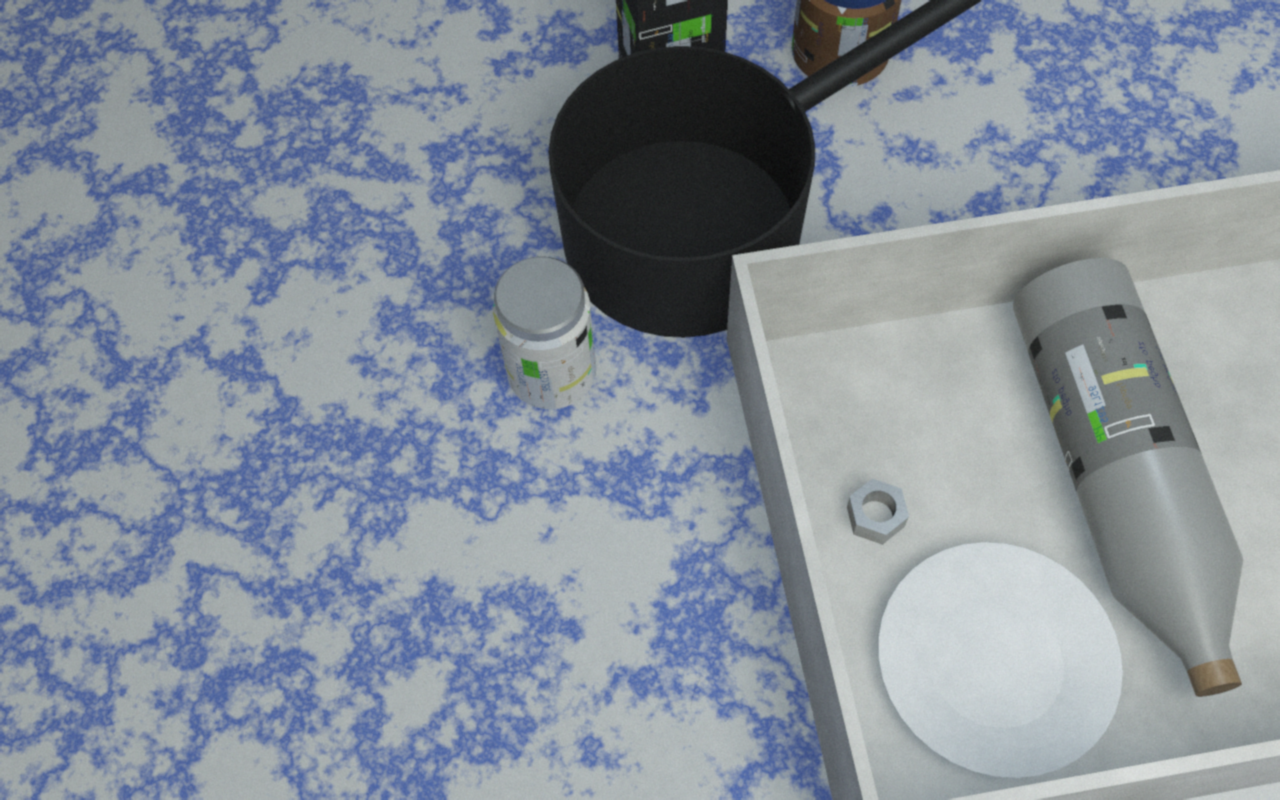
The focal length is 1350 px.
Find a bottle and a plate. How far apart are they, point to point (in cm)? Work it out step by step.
Bottle: at (1135, 463), depth ≈ 91.5 cm
Plate: at (1000, 660), depth ≈ 93.7 cm
Offset across the image ≈ 16.2 cm
Depth offset = 93.7 - 91.5 = 2.2 cm
Straight-line distance = sqrt(offset across the image^2 + depth offset^2) = sqrt(16.2^2 + 2.2^2) = 16.3 cm
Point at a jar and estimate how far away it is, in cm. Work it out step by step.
Pixel: (545, 332)
Edges: (498, 337), (591, 327)
Size in pixels = sqrt((591 - 498)^2 + (337 - 327)^2) = 94 px
True size ≈ 6.6 cm
Distance from the camera = focal length * true size / size in pixels = 1350 * 6.6 / 94 = 94.8 cm
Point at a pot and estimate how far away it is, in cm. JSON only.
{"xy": [694, 171], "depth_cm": 113.7}
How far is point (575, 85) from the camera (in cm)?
118.7
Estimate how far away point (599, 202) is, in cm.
112.4
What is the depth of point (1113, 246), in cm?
102.3
